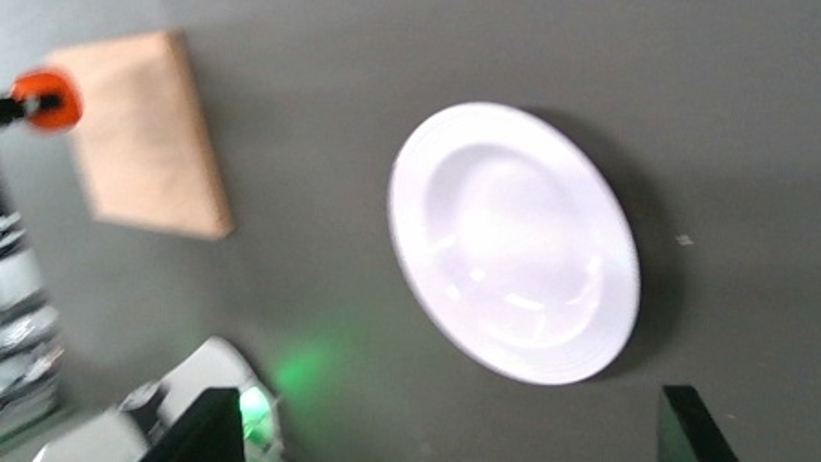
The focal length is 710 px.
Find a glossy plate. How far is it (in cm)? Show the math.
Location: (515, 242)
Edge pixels: (446, 108), (582, 381)
Apparent span = √((582 - 446)² + (381 - 108)²) = 305 px
Actual span ≈ 21.8 cm
Depth = focal length · actual span / apparent span = 710 · 21.8 / 305 = 50.7 cm
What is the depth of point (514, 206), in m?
0.526
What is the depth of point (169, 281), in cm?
97.4
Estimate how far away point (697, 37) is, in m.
0.412
